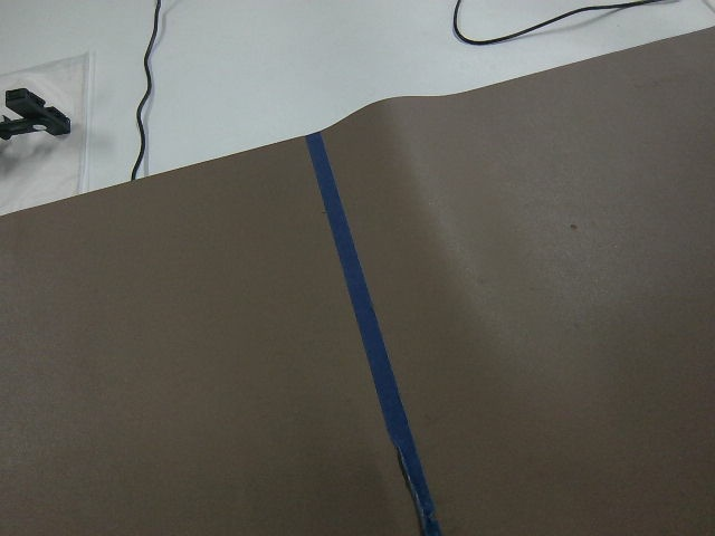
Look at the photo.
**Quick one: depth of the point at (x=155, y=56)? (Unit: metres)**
About 0.555 metres

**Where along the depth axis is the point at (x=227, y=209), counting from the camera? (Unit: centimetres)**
About 31.4 centimetres

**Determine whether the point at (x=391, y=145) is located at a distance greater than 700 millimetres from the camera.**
No

